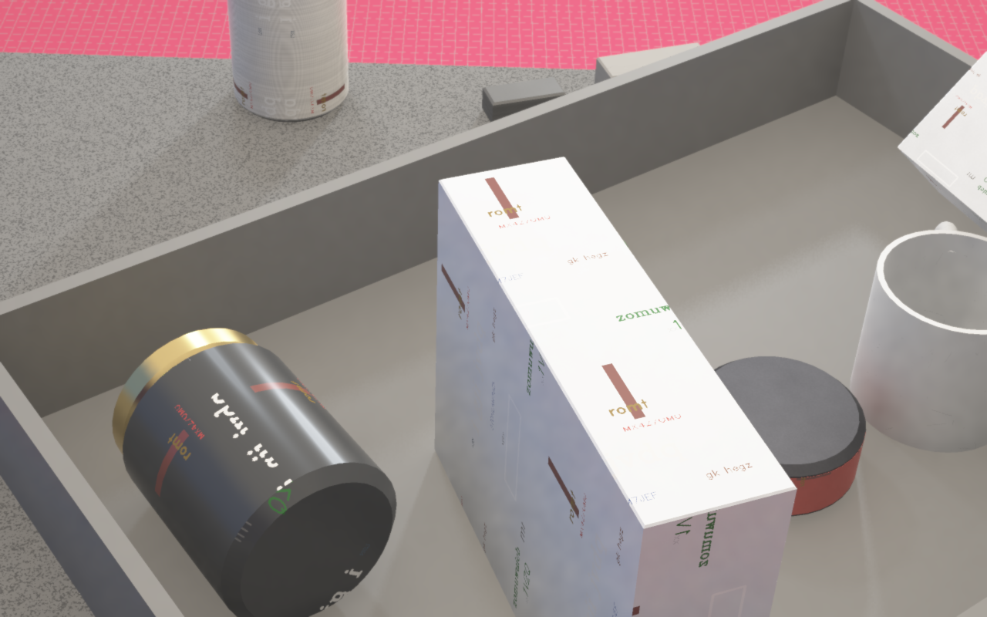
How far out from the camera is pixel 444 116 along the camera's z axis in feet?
3.472

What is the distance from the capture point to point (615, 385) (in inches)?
24.21

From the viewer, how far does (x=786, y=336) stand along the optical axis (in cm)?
89.5

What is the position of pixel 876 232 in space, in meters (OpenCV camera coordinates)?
(0.226, -0.045, 0.972)

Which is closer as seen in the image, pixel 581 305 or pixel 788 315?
pixel 581 305

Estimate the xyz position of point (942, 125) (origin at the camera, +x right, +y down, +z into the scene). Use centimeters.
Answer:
(23.0, -9.4, 84.1)

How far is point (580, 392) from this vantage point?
611 mm

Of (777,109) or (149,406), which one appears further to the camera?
(777,109)

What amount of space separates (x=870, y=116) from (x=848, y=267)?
16.4cm

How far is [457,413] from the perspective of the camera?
0.762 meters

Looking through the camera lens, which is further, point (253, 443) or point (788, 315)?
point (788, 315)

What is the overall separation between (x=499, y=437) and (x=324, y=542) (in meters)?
0.087

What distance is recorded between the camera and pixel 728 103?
1.023 m

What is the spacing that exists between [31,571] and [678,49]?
54.1 cm

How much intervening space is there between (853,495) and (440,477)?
0.662ft

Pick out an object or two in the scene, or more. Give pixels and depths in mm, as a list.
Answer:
- block (518, 96): 1047 mm
- box (591, 416): 601 mm

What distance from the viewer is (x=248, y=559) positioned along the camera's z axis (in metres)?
0.679

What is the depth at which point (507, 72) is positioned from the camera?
110.2 centimetres
